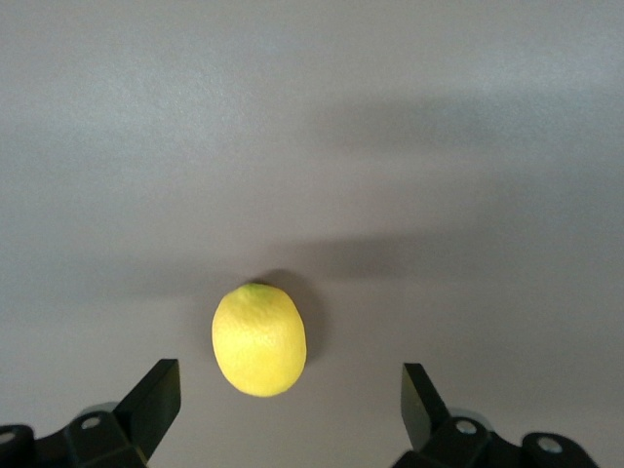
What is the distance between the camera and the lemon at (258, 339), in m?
around 0.235 m
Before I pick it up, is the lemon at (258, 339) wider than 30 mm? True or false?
true
